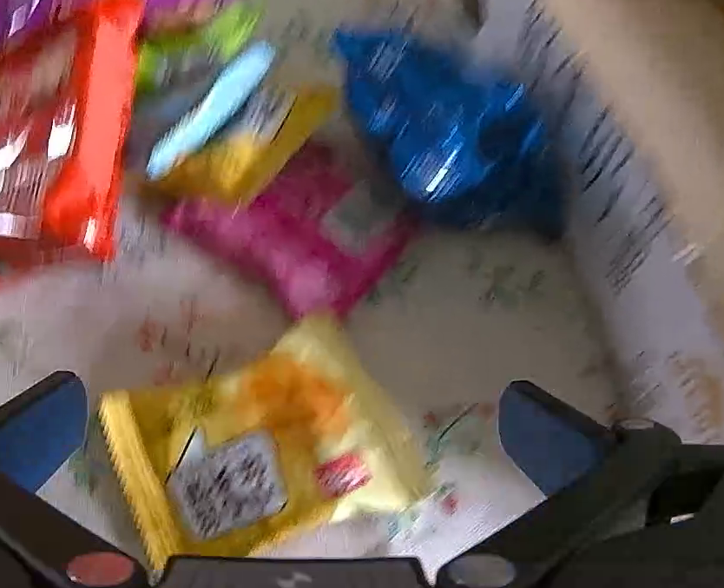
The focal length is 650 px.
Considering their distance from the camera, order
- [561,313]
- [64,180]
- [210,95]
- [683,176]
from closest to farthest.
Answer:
[64,180]
[210,95]
[561,313]
[683,176]

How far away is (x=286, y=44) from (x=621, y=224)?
167 millimetres

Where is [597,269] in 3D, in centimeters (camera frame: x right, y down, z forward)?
(7.8, -0.7, 20.3)

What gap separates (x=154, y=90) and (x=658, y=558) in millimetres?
185

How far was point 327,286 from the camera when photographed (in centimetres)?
19.9

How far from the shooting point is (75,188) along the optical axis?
16.5 cm

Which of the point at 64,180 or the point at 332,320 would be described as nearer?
the point at 64,180

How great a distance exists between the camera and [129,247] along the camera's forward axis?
8.29 inches

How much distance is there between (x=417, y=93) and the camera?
0.19m

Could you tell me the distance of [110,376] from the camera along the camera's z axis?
0.19m

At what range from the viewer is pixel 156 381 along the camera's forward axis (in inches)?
7.50

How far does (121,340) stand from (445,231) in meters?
0.12

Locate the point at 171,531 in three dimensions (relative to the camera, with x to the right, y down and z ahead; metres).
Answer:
(-0.050, 0.065, 0.161)

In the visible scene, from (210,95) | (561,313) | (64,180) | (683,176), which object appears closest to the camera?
(64,180)

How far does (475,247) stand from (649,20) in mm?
169

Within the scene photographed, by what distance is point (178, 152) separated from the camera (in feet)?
0.60

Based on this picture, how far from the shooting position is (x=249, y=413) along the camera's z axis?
0.17m

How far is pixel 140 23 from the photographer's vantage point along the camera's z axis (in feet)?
0.62

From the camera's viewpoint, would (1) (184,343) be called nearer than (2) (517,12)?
Yes

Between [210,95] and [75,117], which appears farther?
[210,95]

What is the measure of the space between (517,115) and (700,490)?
0.422 ft

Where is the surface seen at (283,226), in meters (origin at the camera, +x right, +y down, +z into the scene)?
(-0.025, -0.022, 0.204)

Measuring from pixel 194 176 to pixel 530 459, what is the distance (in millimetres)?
128
